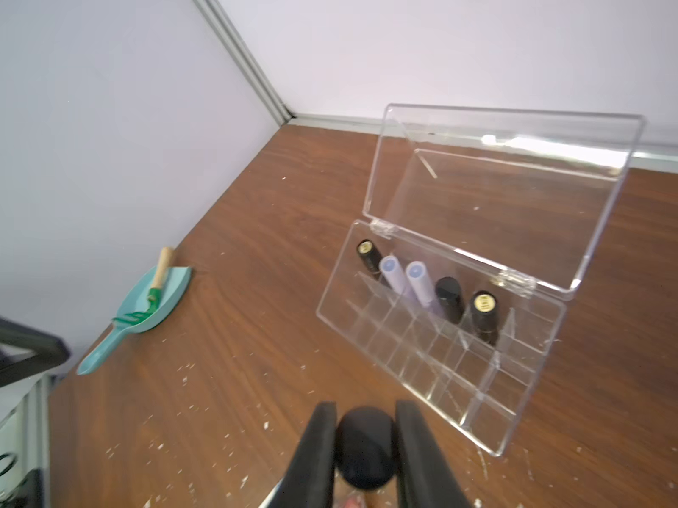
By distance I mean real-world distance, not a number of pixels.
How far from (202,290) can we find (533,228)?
51.4 cm

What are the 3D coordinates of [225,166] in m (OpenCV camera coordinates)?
(-0.269, -0.197, 0.693)

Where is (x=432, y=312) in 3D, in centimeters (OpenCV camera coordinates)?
(9.3, 5.4, 27.7)

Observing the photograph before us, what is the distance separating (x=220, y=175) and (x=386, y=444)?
716mm

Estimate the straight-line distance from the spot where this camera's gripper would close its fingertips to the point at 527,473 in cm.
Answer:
20.3

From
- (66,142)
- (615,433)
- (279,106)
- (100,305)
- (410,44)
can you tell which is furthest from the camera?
(279,106)

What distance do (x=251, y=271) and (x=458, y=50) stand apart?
42.0 cm

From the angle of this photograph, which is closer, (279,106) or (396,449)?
(396,449)

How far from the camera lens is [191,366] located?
0.432 m

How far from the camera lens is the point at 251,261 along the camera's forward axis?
0.500 meters

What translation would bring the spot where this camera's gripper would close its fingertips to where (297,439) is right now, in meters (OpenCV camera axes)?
(-0.048, 0.130, 0.204)

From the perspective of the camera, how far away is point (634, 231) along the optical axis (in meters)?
0.252

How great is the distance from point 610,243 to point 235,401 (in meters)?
0.441

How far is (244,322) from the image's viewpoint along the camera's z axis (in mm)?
430

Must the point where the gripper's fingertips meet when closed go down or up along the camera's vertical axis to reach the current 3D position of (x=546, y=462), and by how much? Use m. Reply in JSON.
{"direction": "down", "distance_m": 0.095}

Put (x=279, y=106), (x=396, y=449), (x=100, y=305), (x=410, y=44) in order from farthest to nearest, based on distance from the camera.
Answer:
(x=279, y=106), (x=100, y=305), (x=410, y=44), (x=396, y=449)

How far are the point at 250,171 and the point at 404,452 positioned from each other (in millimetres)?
695

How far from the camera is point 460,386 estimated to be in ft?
0.830

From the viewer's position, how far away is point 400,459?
0.077 metres

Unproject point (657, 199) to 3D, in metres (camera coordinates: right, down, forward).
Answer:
(0.307, -0.050, 0.257)

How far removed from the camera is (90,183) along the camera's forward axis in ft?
1.801

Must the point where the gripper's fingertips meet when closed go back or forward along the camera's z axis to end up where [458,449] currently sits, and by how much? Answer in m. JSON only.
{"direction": "forward", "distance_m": 0.136}

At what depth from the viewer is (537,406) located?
0.727ft

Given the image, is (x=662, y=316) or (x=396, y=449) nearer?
(x=396, y=449)

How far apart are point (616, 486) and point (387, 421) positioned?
221 millimetres

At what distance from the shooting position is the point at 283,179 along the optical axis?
0.595 m

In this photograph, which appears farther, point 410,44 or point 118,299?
point 118,299
